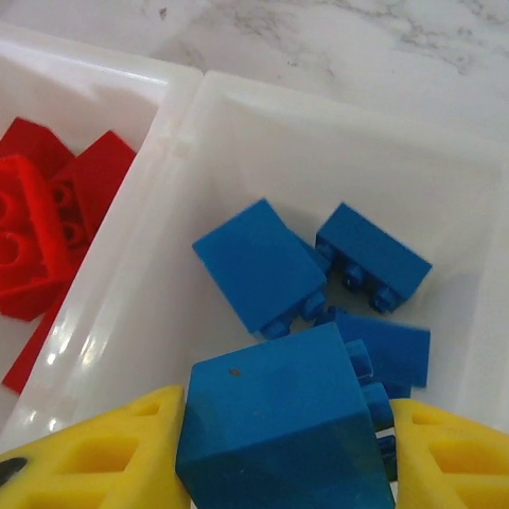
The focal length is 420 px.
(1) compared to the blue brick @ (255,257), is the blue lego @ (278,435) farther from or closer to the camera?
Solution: closer
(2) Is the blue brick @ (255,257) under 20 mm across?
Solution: no
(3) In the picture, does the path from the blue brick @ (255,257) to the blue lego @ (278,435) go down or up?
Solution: down
